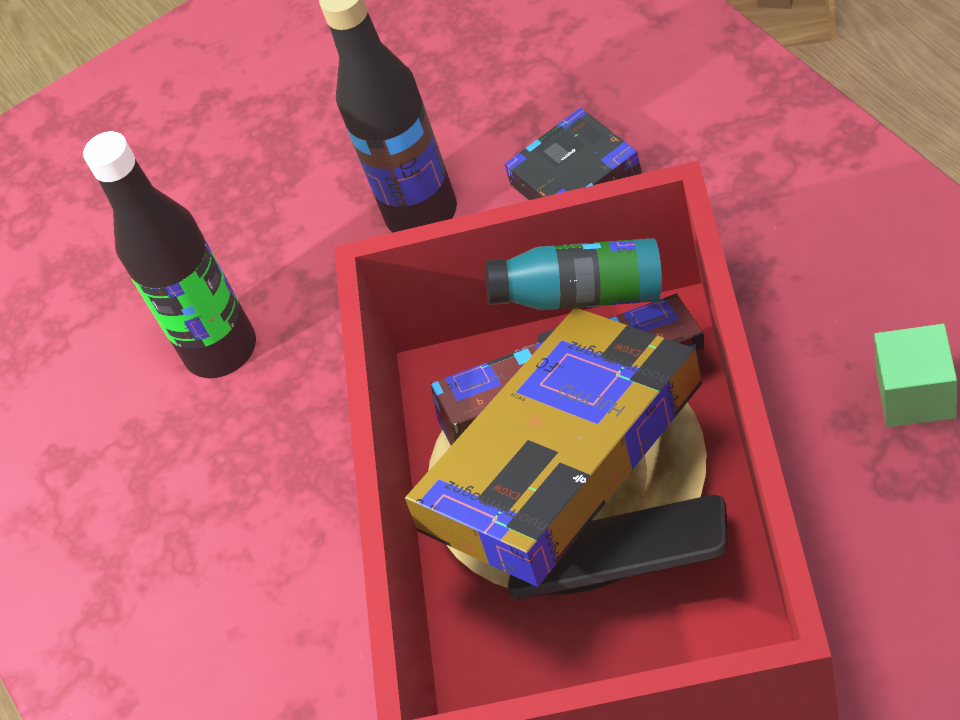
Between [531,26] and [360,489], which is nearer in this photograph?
[360,489]

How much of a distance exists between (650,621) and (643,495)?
9.3cm

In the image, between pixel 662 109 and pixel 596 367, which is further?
pixel 662 109

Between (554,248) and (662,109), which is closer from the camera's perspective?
(554,248)

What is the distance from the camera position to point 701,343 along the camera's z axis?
3.933 ft

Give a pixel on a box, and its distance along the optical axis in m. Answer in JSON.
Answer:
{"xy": [555, 444], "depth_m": 1.086}

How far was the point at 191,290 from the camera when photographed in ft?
4.103

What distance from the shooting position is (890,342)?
1164 millimetres

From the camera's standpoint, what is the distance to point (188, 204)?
144.4 cm

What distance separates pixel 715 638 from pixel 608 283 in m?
0.241

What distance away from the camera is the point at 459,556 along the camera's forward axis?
1.174 meters

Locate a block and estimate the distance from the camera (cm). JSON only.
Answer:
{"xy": [916, 375], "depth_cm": 114.5}

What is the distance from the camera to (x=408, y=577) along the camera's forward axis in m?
1.133

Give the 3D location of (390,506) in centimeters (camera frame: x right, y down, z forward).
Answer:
(-5.8, 9.5, 112.6)

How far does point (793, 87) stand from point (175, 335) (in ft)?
1.704

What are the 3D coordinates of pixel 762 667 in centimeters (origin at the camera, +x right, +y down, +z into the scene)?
(15.8, 17.2, 97.2)

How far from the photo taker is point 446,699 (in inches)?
44.58

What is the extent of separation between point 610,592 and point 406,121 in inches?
14.81

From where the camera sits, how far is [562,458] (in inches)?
42.39
